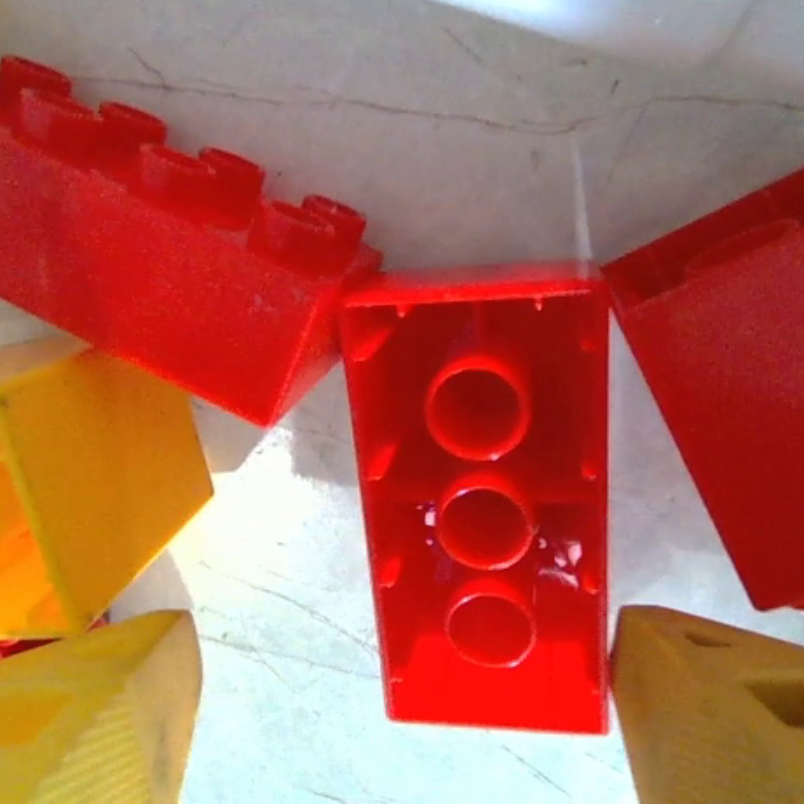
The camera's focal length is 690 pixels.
For someone facing the lens head-on, which arm, right or left, could reach the yellow lego near (20,476) without crossing their body? right
If someone looks at this photo as it is, which side, left or right, should they search for the yellow lego near (20,476)? left
